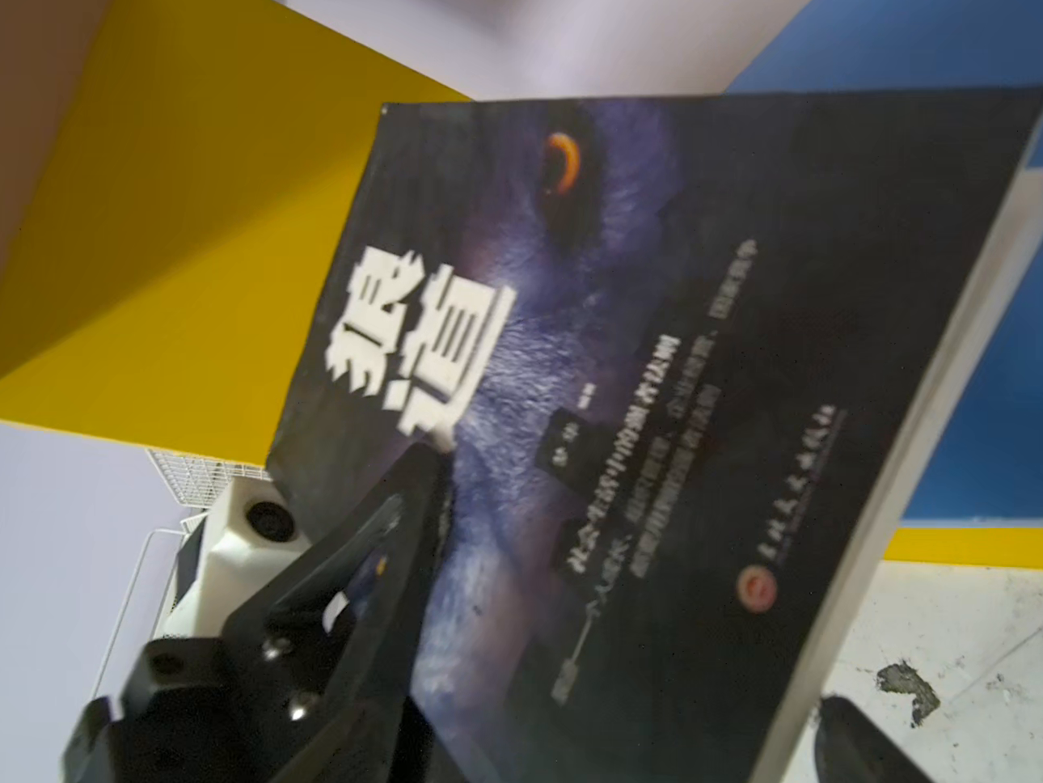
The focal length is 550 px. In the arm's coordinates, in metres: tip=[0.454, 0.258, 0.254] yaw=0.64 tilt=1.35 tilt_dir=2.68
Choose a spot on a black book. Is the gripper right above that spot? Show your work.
Black book: pixel (677, 304)
Where the gripper would land: (611, 731)
Error right in the picture: about 0.035 m
Error up in the picture: about 0.067 m
Picture right, in the arm's axes = (cos(yaw), sin(yaw)) = (cos(0.64), sin(0.64)) = (0.802, 0.597)
Picture up, in the arm's axes = (-sin(yaw), cos(yaw)) = (-0.597, 0.802)
Move = error right * picture right + error up * picture up = 0.035 * (0.802, 0.597) + 0.067 * (-0.597, 0.802) = (-0.012, 0.075) m
Target = tip + move = (0.454, 0.258) + (-0.012, 0.075) = (0.442, 0.333) m
Length of the move = sqrt((-0.012)^2 + 0.075^2) = 0.076 m
Lined up (within 0.02 m)? 0.076 >= 0.02, so no
